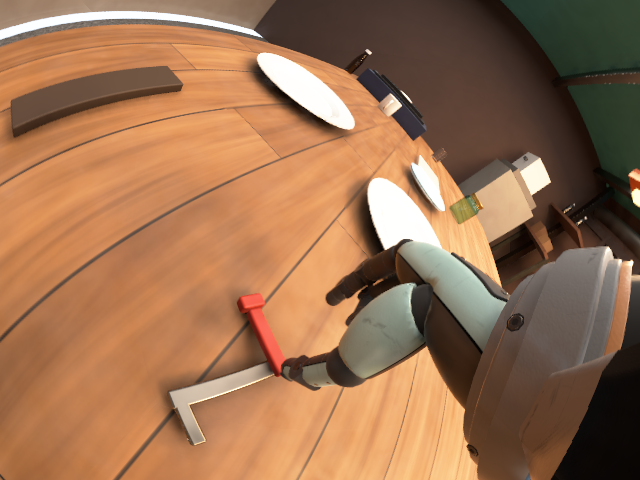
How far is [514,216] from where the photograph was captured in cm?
248.0

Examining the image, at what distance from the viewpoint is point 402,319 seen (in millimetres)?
70

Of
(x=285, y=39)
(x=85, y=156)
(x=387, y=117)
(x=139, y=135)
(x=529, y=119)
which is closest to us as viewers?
(x=85, y=156)

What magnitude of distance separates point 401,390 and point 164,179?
0.31m

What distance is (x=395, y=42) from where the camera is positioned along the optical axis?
2599 millimetres

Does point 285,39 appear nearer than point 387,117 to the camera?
No

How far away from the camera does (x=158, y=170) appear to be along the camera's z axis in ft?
0.53

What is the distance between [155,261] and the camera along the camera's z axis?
5.27 inches

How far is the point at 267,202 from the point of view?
9.09 inches

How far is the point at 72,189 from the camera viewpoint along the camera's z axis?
10.4 centimetres

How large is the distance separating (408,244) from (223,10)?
445.6 cm

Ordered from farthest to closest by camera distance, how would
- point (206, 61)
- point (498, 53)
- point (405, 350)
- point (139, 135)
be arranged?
point (498, 53)
point (206, 61)
point (139, 135)
point (405, 350)

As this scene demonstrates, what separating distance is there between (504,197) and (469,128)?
1168mm

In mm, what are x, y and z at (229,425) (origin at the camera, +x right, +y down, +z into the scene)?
(-56, 115, 112)

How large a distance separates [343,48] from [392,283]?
162.27 inches

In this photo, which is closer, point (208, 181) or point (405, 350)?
point (405, 350)

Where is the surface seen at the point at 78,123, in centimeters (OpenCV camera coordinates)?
(-21.1, -10.2, 11.7)

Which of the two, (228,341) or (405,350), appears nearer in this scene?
(405,350)

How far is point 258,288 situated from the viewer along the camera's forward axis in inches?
7.06

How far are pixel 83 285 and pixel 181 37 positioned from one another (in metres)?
0.45

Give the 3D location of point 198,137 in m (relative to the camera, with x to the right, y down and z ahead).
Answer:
(-0.123, -0.104, 0.208)

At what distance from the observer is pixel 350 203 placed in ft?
1.11

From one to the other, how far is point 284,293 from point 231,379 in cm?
8.5
